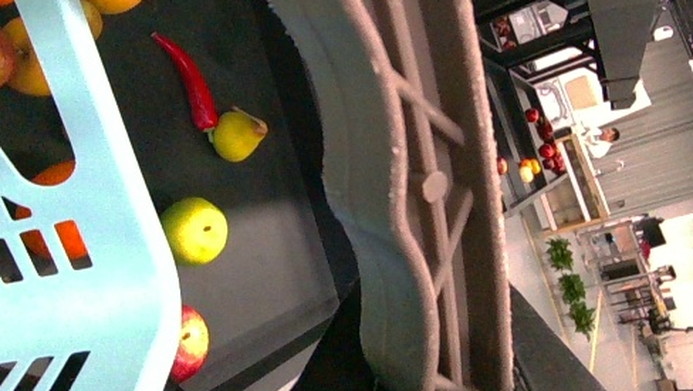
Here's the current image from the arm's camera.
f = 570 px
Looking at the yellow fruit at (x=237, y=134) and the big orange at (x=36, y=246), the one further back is the yellow fruit.
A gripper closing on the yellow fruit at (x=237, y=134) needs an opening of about 6.0 centimeters.
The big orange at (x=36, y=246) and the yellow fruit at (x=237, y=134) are 54.5 centimeters apart.
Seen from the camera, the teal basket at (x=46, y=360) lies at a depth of 22.0 centimeters.
